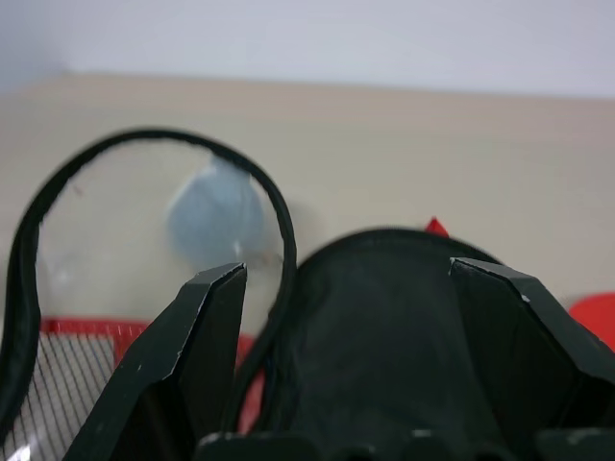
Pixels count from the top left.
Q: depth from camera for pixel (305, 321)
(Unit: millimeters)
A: 251 millimeters from the camera.
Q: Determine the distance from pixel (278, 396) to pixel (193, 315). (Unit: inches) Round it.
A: I'd say 6 inches.
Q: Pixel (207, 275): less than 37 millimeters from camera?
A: no
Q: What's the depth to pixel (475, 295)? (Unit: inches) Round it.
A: That's 4 inches.
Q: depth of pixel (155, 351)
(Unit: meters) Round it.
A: 0.06 meters or so.
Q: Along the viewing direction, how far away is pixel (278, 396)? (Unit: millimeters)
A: 211 millimeters.
